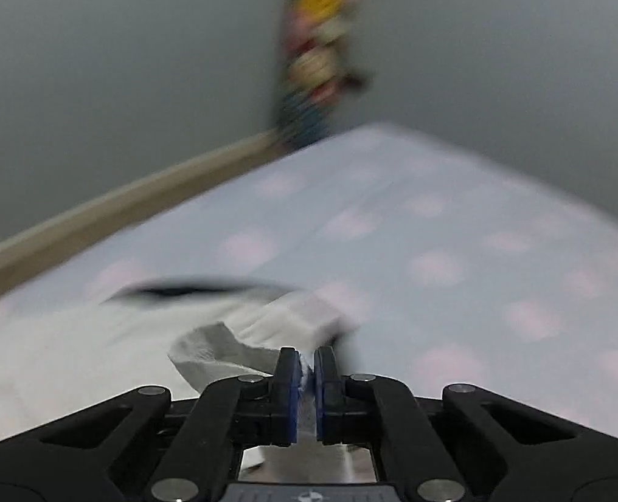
Is the spot at pixel <447, 34> nearer the camera than the spot at pixel <364, 87>, or is it the reverse?
the spot at pixel <447, 34>
is the camera less than 1 foot away from the spot at pixel <269, 208>
no
Distance between the spot at pixel <180, 270> and the spot at pixel <73, 161> please
3.0 feet
